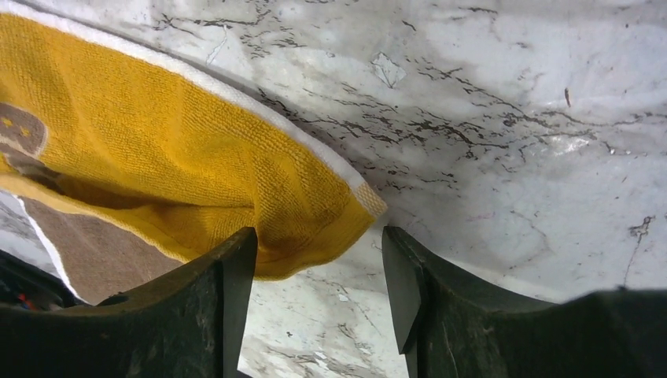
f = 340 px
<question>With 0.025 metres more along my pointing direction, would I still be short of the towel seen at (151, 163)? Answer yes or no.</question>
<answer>Yes.</answer>
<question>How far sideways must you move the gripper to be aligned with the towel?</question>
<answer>0.087 metres left.</answer>
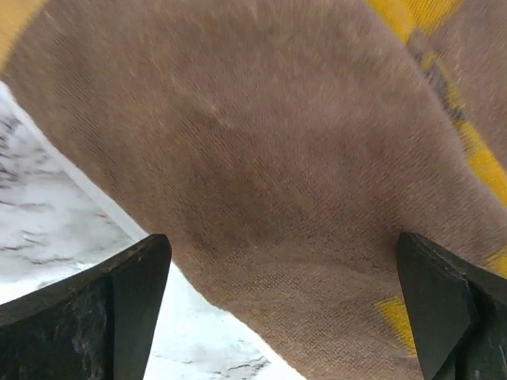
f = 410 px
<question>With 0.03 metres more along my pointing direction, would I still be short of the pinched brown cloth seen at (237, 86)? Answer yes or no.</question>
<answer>Yes.</answer>
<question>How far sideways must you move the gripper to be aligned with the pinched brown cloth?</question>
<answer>0.017 metres left.</answer>
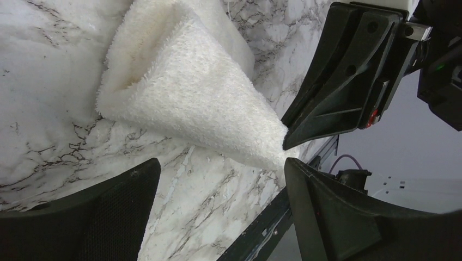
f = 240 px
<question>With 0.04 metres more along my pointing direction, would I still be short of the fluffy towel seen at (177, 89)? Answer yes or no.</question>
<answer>No.</answer>
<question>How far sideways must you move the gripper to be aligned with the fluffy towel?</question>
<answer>0.025 metres left.</answer>
